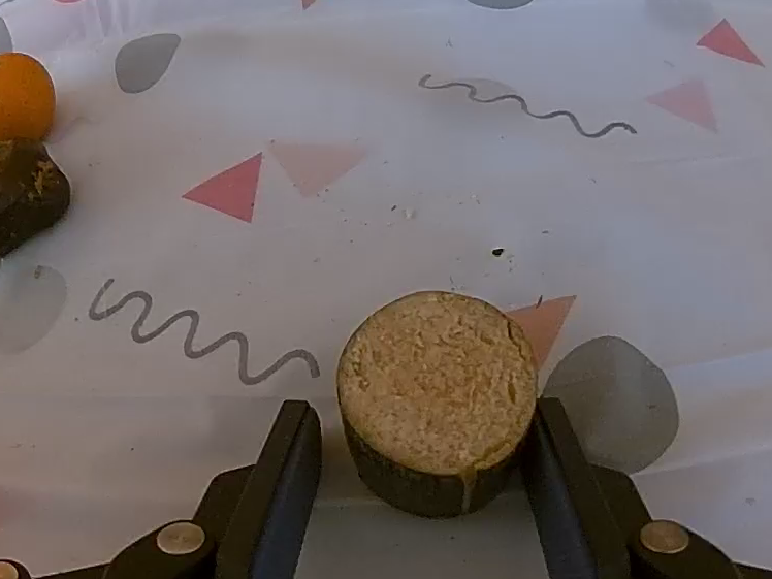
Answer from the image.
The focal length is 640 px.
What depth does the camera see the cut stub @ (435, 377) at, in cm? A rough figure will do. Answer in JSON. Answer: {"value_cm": 10}
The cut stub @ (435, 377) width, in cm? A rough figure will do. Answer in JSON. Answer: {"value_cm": 3}
